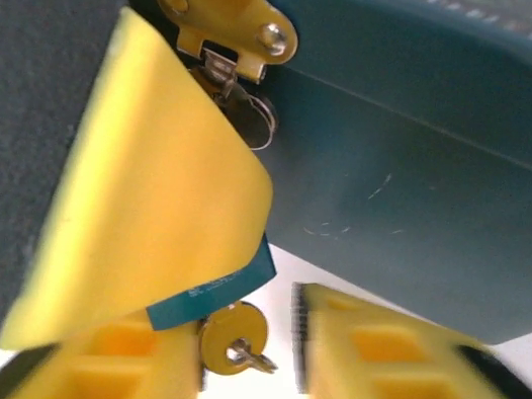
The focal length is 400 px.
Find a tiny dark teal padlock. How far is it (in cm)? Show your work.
Location: (223, 289)
Endpoints: (153, 328), (270, 255)
Size in pixels = sqrt((270 - 153)^2 + (328 - 255)^2) = 138 px
Actual size: about 2.4 cm
Depth = focal length * actual size / size in pixels = 400 * 2.4 / 138 = 7.0 cm
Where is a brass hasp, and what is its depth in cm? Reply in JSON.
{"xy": [226, 16], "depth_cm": 6.8}
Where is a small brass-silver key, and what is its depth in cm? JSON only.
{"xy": [232, 336], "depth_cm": 7.5}
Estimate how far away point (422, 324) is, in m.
0.071
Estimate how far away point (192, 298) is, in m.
0.067
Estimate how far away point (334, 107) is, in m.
0.083
